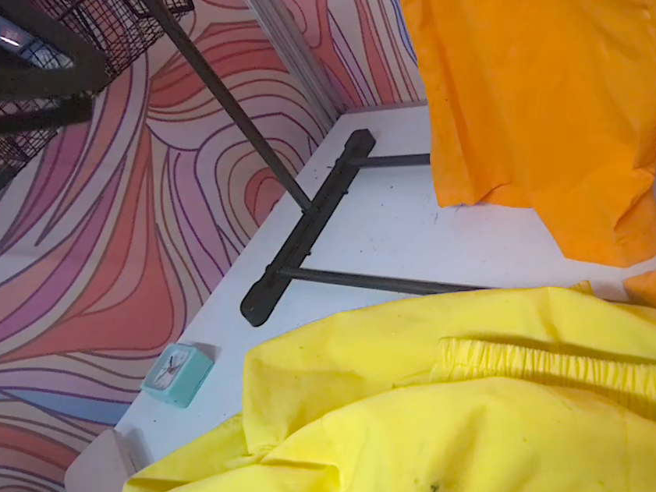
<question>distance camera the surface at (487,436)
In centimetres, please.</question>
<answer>Maybe 21.7 centimetres.</answer>
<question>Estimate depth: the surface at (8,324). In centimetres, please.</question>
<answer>It's roughly 69.6 centimetres from the lens.</answer>
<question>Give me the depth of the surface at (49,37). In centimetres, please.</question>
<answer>The camera is 27.5 centimetres from the surface at (49,37).</answer>
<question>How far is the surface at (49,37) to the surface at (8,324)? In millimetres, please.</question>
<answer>The distance is about 513 millimetres.</answer>
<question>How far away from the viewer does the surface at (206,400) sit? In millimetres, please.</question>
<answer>Somewhere near 629 millimetres.</answer>
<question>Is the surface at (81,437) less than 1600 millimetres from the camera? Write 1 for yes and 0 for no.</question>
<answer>1</answer>
